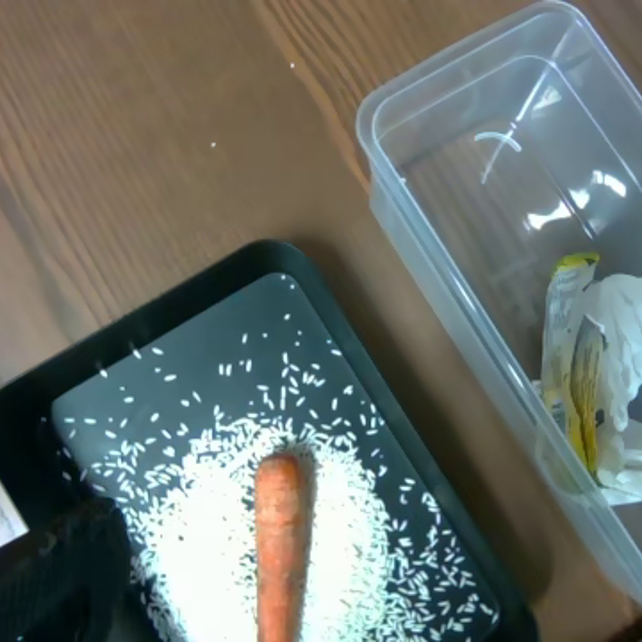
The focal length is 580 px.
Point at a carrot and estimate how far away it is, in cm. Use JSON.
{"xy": [280, 496], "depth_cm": 31.1}
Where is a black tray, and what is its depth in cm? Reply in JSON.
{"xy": [24, 436], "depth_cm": 31.4}
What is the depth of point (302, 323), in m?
0.347
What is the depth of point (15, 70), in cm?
34.8
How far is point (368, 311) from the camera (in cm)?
35.6
